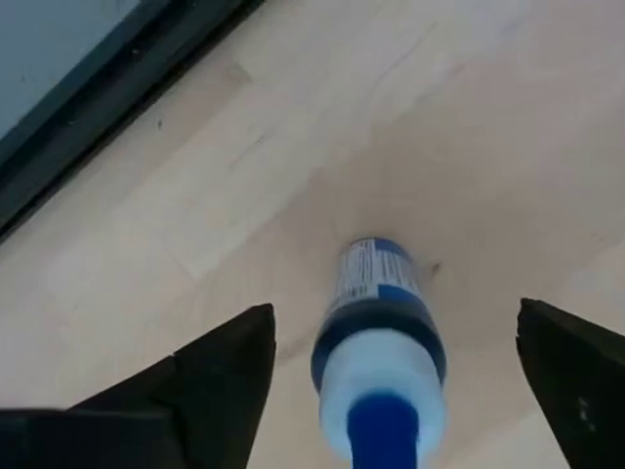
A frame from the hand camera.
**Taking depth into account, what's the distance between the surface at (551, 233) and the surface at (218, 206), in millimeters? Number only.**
140

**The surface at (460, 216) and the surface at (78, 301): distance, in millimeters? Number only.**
172

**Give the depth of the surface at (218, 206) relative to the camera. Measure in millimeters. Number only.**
181

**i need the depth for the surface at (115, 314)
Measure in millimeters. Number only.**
199

